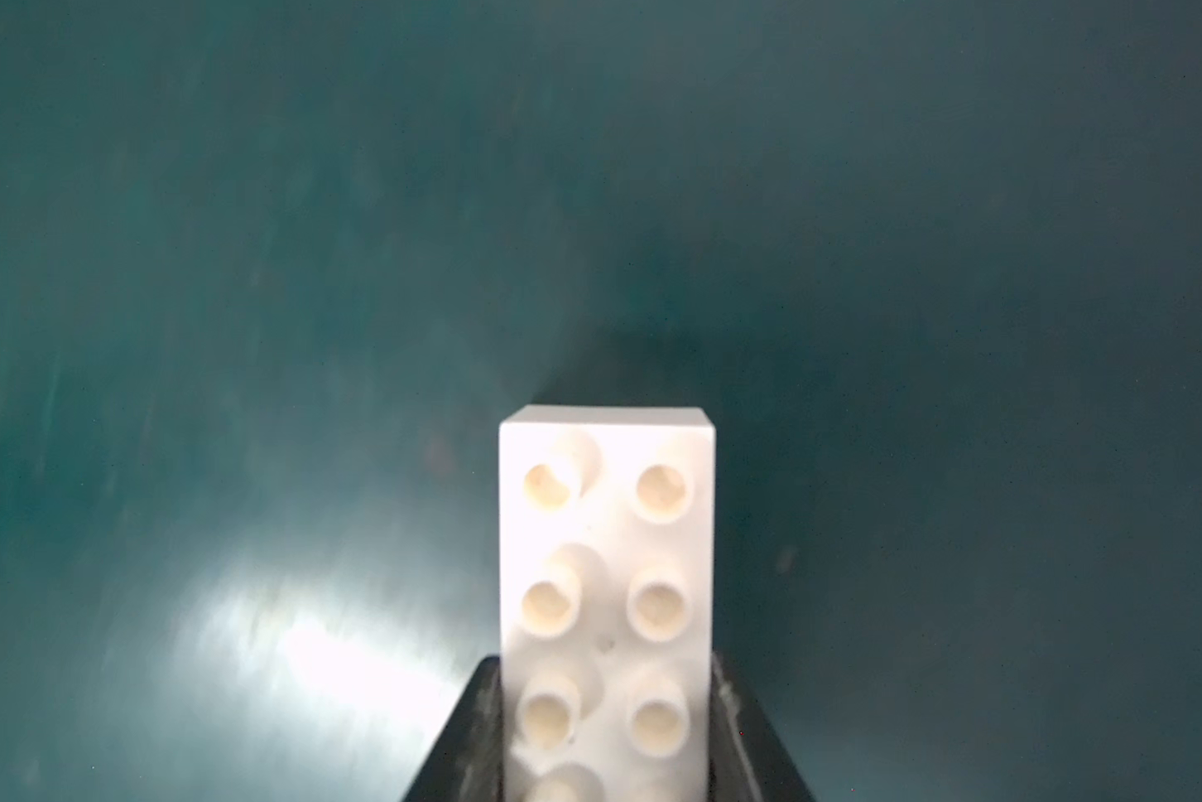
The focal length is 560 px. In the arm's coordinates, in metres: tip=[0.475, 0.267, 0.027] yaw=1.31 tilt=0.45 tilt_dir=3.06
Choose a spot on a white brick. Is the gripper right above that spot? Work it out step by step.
White brick: at (608, 542)
Spot straight below the gripper: (587, 695)
Offset right in the image ≈ 0.004 m
Offset up in the image ≈ 0.029 m
Image right, in the arm's axes = (cos(yaw), sin(yaw)) = (cos(1.31), sin(1.31)) = (0.258, 0.966)
Image up, in the arm's axes = (-sin(yaw), cos(yaw)) = (-0.966, 0.258)
Move = offset right × image right + offset up × image up = 0.004 × (0.258, 0.966) + 0.029 × (-0.966, 0.258) = (-0.027, 0.011) m
New position = tip + move = (0.475, 0.267) + (-0.027, 0.011) = (0.448, 0.278) m
Distance to move = √((-0.027)² + 0.011²) = 0.029 m
Lined up (within 0.02 m)? 0.029 ≥ 0.02, so no
